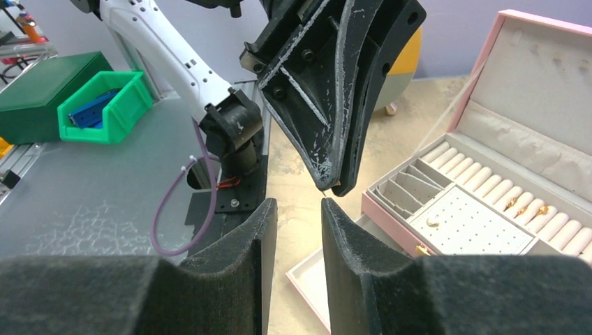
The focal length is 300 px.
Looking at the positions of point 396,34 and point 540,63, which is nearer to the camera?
point 396,34

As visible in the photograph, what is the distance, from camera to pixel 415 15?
0.585 ft

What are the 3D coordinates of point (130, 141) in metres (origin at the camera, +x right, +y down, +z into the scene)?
(-0.365, -0.067, 0.644)

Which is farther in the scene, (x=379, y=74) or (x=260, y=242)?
(x=379, y=74)

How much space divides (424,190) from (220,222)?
30.7cm

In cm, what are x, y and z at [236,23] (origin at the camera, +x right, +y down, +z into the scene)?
(-14.1, -32.2, 65.0)

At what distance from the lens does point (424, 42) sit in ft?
2.247

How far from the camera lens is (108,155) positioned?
0.621 meters

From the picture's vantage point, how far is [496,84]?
1.276ft

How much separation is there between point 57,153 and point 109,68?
0.845 feet

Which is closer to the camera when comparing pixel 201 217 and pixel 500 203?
pixel 500 203

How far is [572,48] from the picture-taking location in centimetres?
31.5

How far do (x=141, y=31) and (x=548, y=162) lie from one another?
0.548 meters

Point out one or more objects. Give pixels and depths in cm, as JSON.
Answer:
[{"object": "small stud", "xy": [433, 221], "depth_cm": 36.1}]

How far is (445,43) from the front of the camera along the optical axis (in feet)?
2.255

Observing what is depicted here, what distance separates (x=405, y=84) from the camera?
1.845 ft

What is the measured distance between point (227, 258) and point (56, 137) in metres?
0.789

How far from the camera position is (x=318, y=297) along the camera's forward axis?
386 mm
